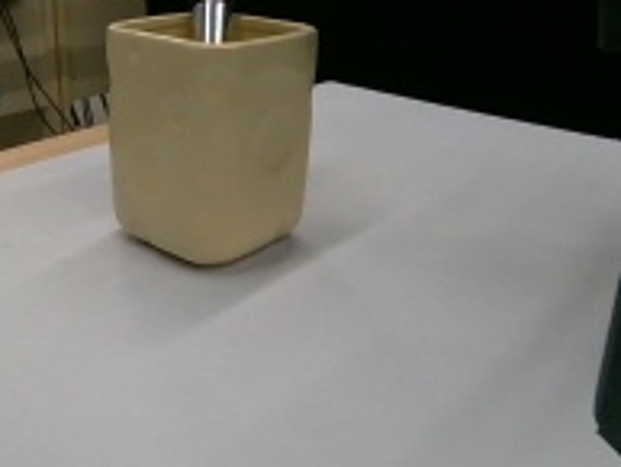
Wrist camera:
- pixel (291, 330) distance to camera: 301 mm.
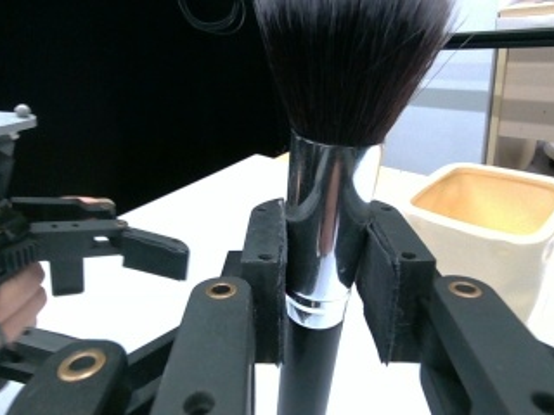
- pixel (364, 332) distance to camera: 286 mm.
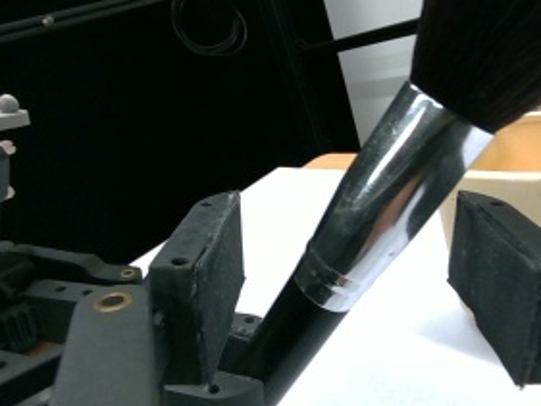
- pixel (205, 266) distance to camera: 75 mm.
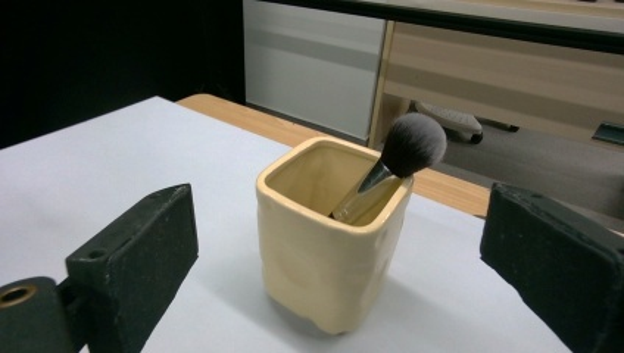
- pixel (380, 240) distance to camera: 175 mm.
